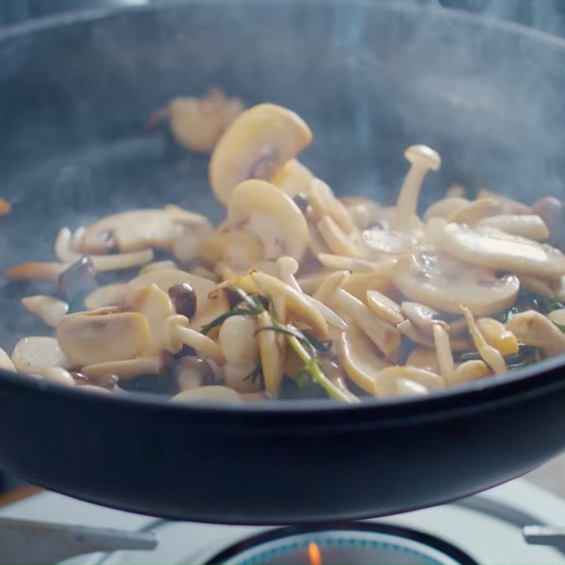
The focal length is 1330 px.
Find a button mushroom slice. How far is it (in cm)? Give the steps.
Position in the image: (453, 284)
Edge pixels: (396, 271), (515, 298)
Size in the image = sqrt((515 - 396)^2 + (298 - 271)^2) = 122 px
Physical size ≈ 4.2 cm
Depth = focal length * physical size / size in the image = 1330 * 4.2 / 122 = 45.8 cm
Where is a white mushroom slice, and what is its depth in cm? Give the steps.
Position in the image: (138, 231)
Edge pixels: (83, 239), (206, 218)
Size in the image = sqrt((206 - 83)^2 + (239 - 218)^2) = 125 px
Physical size ≈ 4.9 cm
Depth = focal length * physical size / size in the image = 1330 * 4.9 / 125 = 52.1 cm
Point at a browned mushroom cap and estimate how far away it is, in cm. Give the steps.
Position in the image: (256, 147)
Edge pixels: (210, 183), (299, 116)
Size in the image = sqrt((299 - 210)^2 + (183 - 116)^2) = 111 px
Physical size ≈ 4.4 cm
Depth = focal length * physical size / size in the image = 1330 * 4.4 / 111 = 52.7 cm
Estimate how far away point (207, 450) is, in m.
0.36
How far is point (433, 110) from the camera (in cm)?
57.7
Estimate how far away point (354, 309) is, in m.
0.44
